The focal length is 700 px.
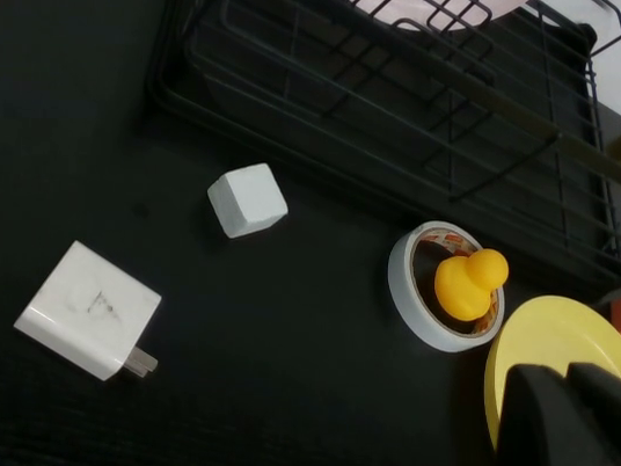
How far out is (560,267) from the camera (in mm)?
580

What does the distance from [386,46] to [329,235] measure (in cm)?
14.6

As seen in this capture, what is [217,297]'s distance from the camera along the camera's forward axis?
0.415 meters

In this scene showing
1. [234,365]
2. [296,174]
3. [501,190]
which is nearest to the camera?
[234,365]

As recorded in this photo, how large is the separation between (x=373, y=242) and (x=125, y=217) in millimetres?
184

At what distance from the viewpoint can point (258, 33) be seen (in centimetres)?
51.6

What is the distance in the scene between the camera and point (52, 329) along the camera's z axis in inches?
13.09

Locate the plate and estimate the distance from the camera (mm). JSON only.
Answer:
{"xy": [552, 351], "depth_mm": 550}

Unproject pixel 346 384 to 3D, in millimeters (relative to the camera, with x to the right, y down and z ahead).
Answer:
(23, 95, 439)

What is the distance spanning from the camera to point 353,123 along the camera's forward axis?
20.83 inches

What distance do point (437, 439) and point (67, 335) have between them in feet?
0.820

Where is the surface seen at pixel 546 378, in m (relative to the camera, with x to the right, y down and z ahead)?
(0.034, 0.021, 0.104)

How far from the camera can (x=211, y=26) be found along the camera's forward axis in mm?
486

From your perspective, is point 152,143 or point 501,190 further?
point 501,190

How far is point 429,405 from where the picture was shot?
0.468 m

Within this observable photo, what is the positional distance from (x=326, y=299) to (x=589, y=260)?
27.5 centimetres

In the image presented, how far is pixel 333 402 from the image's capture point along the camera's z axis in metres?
0.427

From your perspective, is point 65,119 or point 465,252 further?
point 465,252
